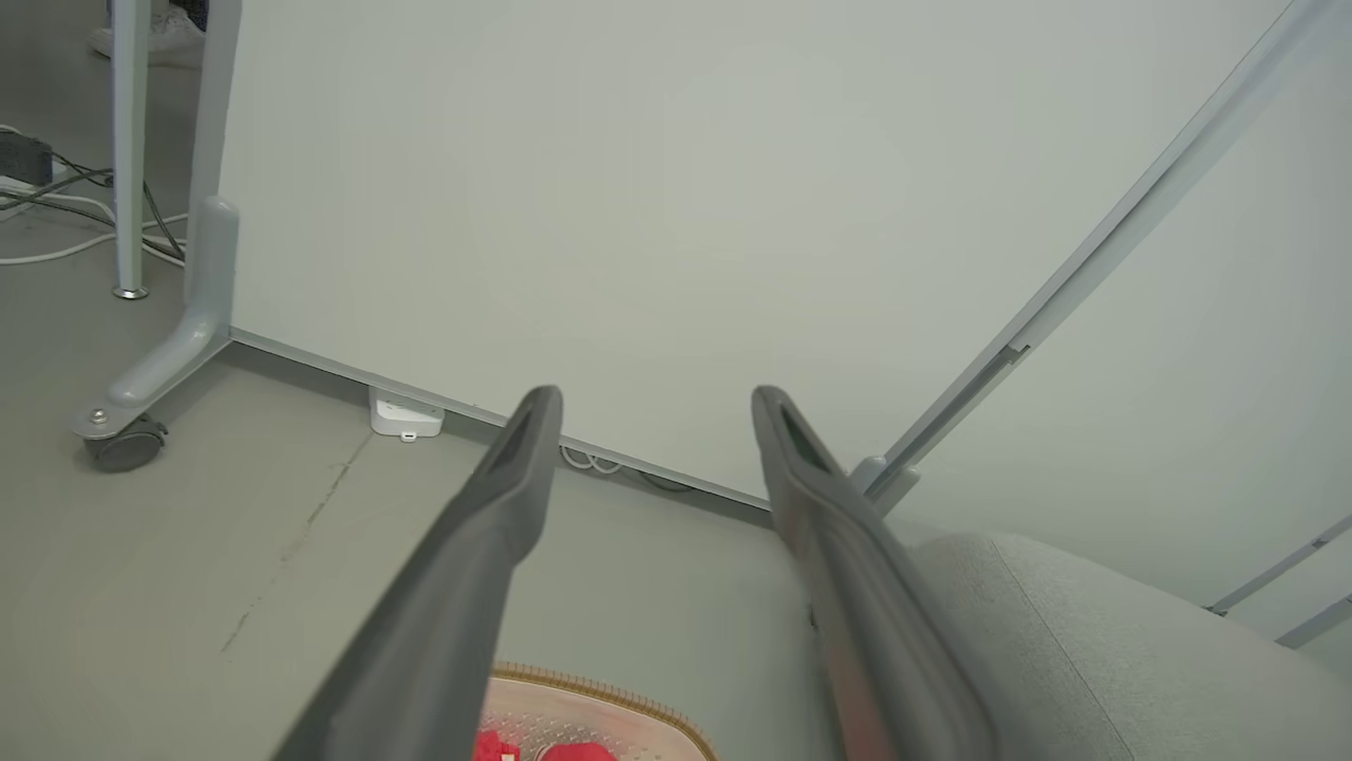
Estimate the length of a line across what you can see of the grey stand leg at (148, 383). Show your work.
Real span ≈ 27.8 cm
Endpoints: (99, 467), (237, 234)
Span in pixels = √((237 - 99)² + (467 - 234)²) = 271 px
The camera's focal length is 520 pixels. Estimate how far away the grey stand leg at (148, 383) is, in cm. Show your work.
Depth = focal length × real span / span in pixels = 520 × 27.8 / 271 = 53.3 cm
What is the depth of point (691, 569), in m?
0.794
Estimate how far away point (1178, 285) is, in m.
0.715
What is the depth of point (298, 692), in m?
0.446
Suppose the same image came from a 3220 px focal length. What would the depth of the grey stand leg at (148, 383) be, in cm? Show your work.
Depth = focal length × real span / span in pixels = 3220 × 27.8 / 271 = 330.3 cm
